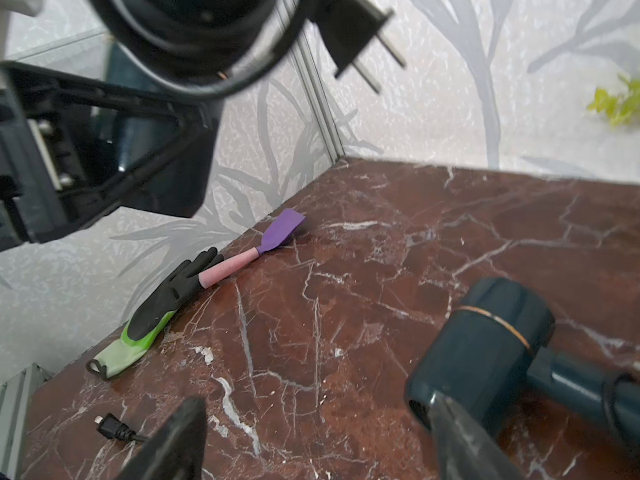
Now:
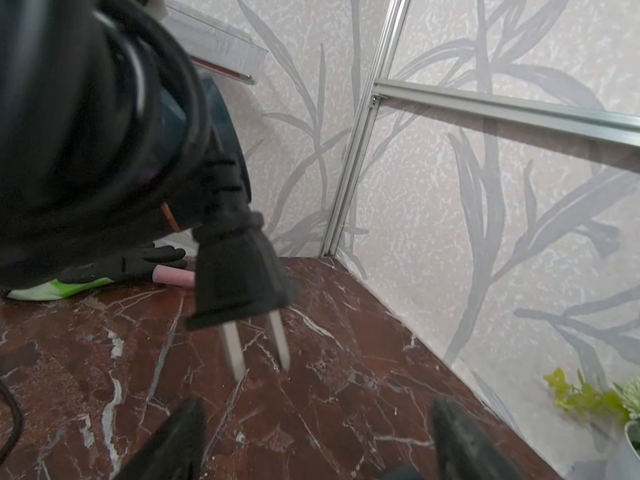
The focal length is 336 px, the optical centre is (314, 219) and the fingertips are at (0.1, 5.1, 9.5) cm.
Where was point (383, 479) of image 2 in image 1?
[468, 302]
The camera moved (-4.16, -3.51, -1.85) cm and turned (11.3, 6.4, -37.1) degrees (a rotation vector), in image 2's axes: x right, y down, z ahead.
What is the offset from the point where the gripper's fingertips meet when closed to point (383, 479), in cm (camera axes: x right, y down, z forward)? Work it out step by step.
Same point in image 1: (468, 302)
Lens distortion: small
With the camera's turn undone = (468, 302) rotated by (-11.3, -6.4, 37.1) degrees = (333, 440)
Parallax in x = 333 − 383 = -50 px
Pixels from centre = 333 − 314 = 19 px
Depth = (focal length × move right − pixels from centre × move ahead) / parallax = (336 × (-4.16) − 19 × (-1.85)) / (-50) = (-1397.76 − (-35.15)) / (-50) = -1362.61 / (-50) = 27.3 cm
Right of the camera ≈ 5.6 cm
Down from the camera ≈ 19.8 cm
Offset = (right, down, depth) − fingertips = (5.6, 19.8, 27.3) − (0.1, 5.1, 9.5) = (5.5, 14.7, 17.8) cm
Between the fingers? no
